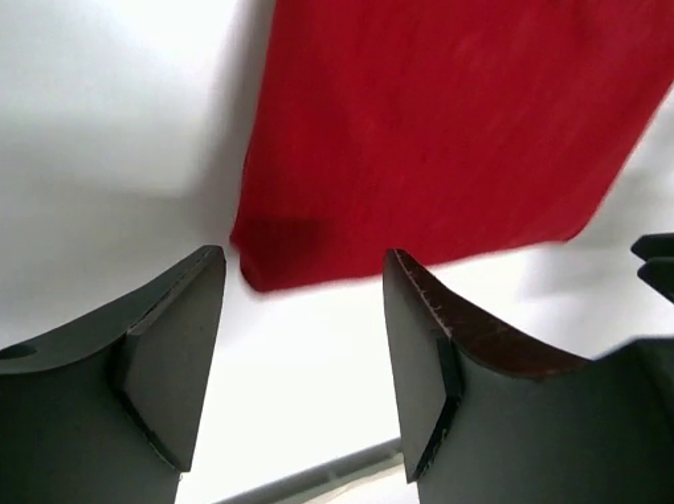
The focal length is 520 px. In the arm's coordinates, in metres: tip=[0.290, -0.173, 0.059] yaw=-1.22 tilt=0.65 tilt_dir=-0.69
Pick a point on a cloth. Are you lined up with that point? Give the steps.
Cloth: at (483, 36)
Spot straight below the gripper: (231, 188)
Error right in the image ~ 0.111 m
Error up in the image ~ 0.038 m
Image right, in the arm's axes = (cos(yaw), sin(yaw)) = (cos(-1.22), sin(-1.22)) = (0.344, -0.939)
Image up, in the arm's axes = (-sin(yaw), cos(yaw)) = (0.939, 0.344)
Move = error right * image right + error up * image up = 0.111 * (0.344, -0.939) + 0.038 * (0.939, 0.344) = (0.074, -0.091) m
Goal = tip + move = (0.290, -0.173) + (0.074, -0.091) = (0.364, -0.264) m
Length of the move = sqrt(0.074**2 + (-0.091)**2) = 0.117 m
Lined up (within 0.02 m)? 0.117 >= 0.02, so no
